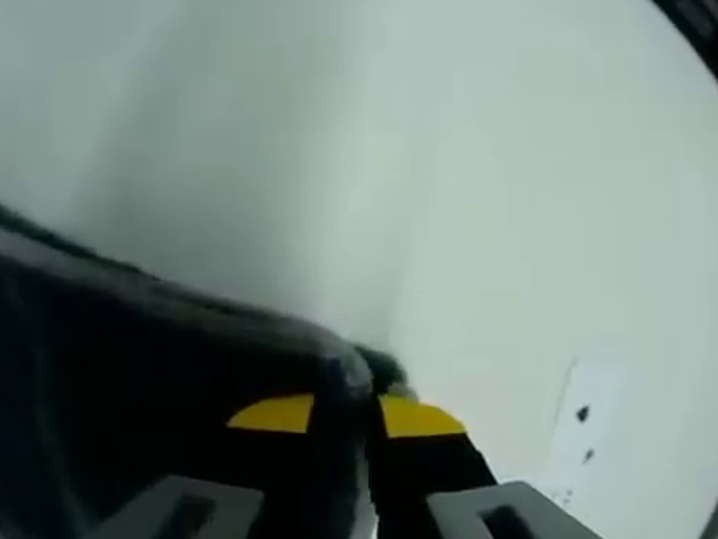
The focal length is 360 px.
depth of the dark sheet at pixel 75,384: 9.8 cm
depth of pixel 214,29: 12.9 cm
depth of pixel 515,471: 15.6 cm
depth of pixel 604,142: 18.5 cm
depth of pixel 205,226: 12.6 cm
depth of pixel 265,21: 13.5 cm
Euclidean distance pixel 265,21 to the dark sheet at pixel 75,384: 17.5 cm
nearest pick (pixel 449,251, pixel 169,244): pixel 169,244
